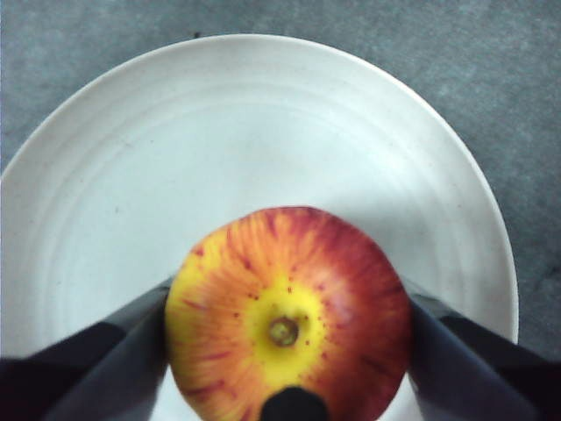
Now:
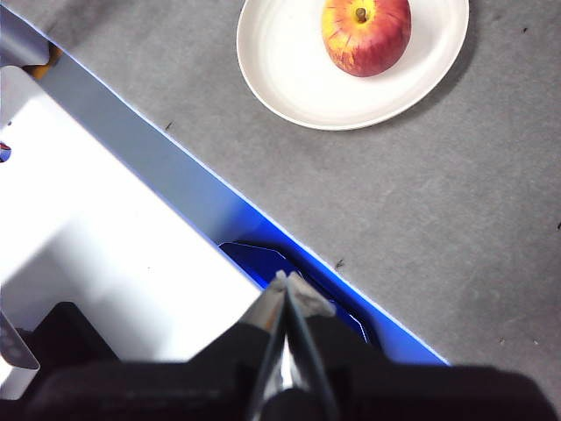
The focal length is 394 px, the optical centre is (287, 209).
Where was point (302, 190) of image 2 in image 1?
out of view
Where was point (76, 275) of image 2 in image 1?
out of view
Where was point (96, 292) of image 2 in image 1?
out of view
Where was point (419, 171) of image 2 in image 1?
out of view
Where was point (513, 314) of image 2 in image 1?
out of view
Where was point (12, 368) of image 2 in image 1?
out of view
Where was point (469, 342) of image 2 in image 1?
out of view
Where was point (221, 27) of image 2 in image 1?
out of view
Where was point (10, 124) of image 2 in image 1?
out of view
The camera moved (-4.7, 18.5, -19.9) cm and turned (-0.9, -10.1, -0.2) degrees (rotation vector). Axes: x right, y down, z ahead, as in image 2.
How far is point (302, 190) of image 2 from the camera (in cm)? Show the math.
Same point in image 1: out of view, so can't triangulate
Depth by eye: about 34.5 cm
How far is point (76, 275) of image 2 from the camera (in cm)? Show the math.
Same point in image 1: out of view, so can't triangulate
Depth by eye: about 38.3 cm
